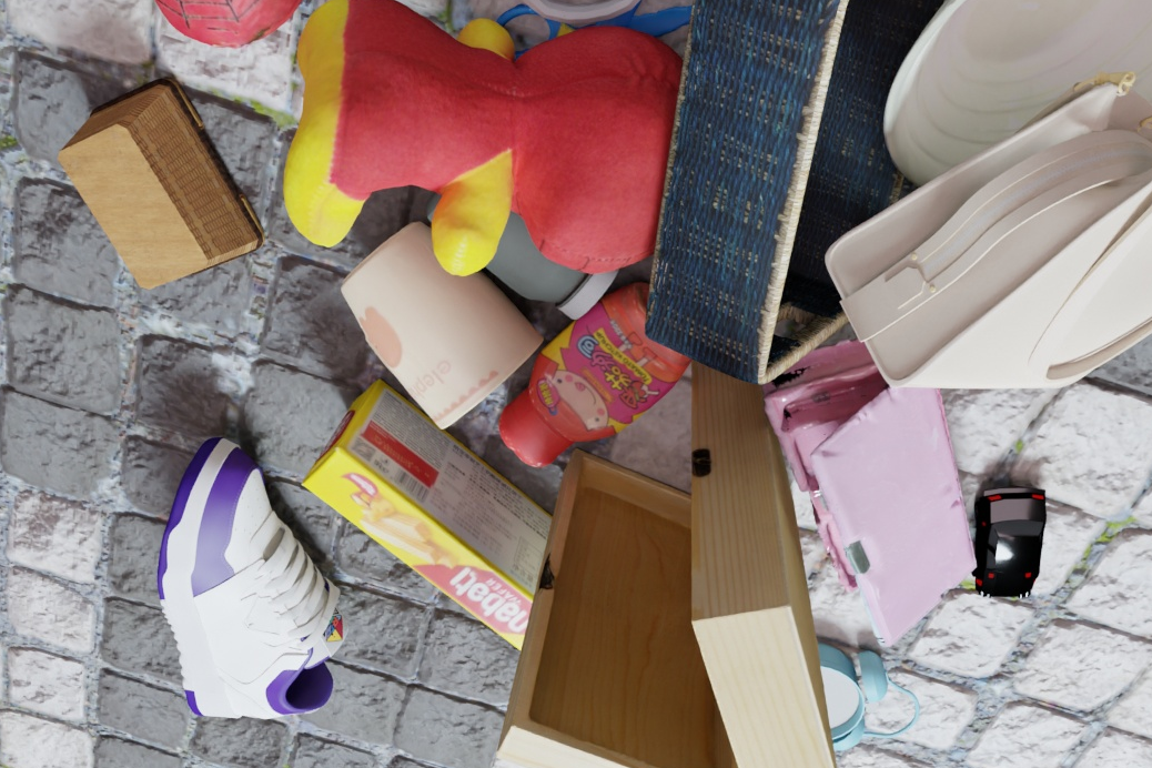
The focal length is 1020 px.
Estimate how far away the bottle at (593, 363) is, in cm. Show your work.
Opposite edges: (498, 427), (647, 305)
True size ≈ 12.0 cm
Apparent size = √((647 − 498)² + (427 − 305)²) = 193 px
Distance = focal length × true size / apparent size = 1020 × 12.0 / 193 = 63.4 cm
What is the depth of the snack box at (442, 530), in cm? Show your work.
Opposite edges: (336, 429), (538, 583)
True size ≈ 16.8 cm
Apparent size = √((538 − 336)² + (583 − 429)²) = 254 px
Distance = focal length × true size / apparent size = 1020 × 16.8 / 254 = 67.5 cm
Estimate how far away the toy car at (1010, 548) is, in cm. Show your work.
Opposite edges: (1011, 486), (1008, 597)
True size ≈ 7.3 cm
Apparent size = √((1011 − 1008)² + (597 − 486)²) = 111 px
Distance = focal length × true size / apparent size = 1020 × 7.3 / 111 = 67.1 cm
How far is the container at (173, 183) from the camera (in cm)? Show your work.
Opposite edges: (108, 102), (204, 269)
True size ≈ 11.4 cm
Apparent size = √((204 − 108)² + (269 − 102)²) = 193 px
Distance = focal length × true size / apparent size = 1020 × 11.4 / 193 = 60.2 cm
